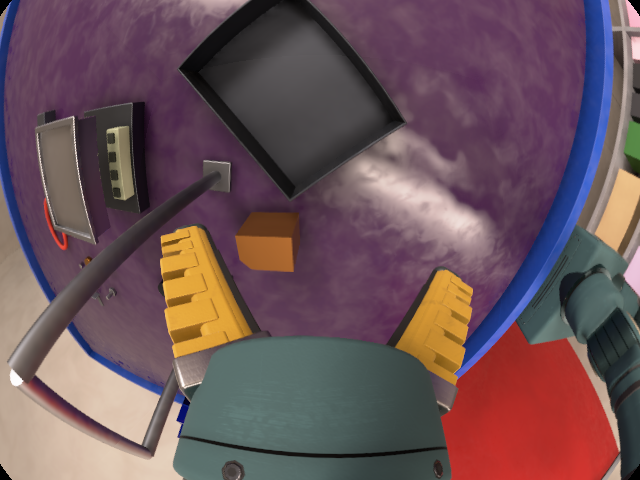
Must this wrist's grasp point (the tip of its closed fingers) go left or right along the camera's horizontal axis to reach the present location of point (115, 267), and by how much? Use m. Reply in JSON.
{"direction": "left", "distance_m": 0.147}

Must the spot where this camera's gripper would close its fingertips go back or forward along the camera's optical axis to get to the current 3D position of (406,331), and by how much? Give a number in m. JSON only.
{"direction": "back", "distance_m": 0.045}

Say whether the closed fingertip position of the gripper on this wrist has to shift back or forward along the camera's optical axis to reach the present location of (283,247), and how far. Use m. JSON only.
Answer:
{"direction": "forward", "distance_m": 0.160}

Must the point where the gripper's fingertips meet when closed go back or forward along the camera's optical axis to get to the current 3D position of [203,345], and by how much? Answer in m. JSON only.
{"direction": "back", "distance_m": 0.065}

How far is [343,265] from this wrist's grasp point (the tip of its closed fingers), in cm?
26.0

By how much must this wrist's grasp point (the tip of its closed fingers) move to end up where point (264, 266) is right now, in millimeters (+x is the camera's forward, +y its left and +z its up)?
(177, 71, -18)

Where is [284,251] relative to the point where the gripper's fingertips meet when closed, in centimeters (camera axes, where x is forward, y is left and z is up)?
(16.3, 4.3, 0.2)

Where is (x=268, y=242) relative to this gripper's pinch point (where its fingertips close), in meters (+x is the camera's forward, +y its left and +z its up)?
(0.158, 0.062, 0.013)

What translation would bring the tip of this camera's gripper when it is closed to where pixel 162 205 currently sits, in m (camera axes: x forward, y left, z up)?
(0.069, 0.149, 0.048)

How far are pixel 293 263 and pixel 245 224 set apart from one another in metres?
0.08

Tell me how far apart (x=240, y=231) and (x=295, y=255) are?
7.9 centimetres

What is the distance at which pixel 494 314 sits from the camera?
430 mm

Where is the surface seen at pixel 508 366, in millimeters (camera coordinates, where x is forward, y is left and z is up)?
(923, -1104, -741)

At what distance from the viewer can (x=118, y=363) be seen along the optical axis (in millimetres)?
791

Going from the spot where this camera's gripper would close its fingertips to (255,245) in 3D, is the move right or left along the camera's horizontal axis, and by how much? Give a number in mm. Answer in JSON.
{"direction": "left", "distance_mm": 79}

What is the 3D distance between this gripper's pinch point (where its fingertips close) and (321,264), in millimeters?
258

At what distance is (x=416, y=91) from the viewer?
23.6 cm

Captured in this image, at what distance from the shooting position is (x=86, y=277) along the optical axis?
9.6 cm

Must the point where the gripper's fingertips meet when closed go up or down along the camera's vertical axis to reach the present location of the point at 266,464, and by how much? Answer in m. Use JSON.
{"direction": "down", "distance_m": 0.017}

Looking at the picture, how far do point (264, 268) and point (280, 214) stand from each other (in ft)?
0.26
